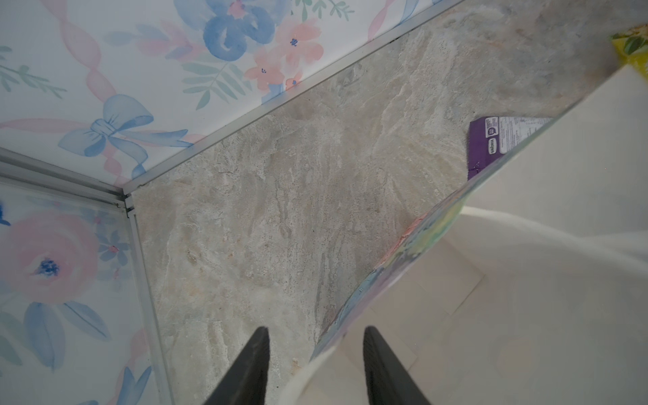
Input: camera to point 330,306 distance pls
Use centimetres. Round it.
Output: About 33 centimetres
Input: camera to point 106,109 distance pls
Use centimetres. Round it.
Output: About 34 centimetres
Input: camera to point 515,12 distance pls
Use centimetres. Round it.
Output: About 38 centimetres
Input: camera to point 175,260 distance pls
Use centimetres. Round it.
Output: About 39 centimetres
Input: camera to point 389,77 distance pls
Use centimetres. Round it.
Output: About 40 centimetres
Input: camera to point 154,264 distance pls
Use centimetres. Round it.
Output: About 40 centimetres
